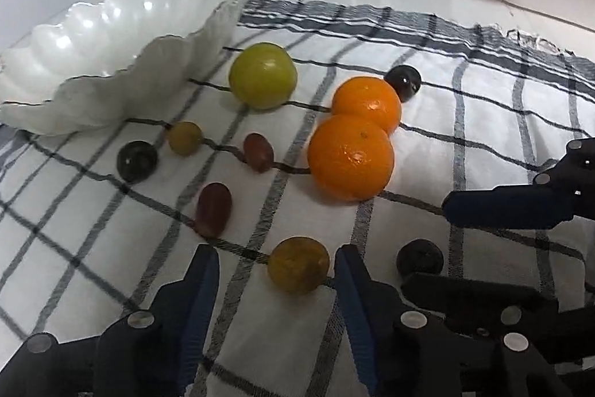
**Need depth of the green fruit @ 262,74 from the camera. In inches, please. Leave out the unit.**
9.1

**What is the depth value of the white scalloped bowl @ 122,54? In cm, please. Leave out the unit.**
36.5

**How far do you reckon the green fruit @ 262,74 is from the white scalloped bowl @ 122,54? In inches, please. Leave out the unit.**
8.8

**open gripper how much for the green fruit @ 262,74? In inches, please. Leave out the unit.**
1.8

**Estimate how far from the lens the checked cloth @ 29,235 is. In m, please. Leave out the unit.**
0.202

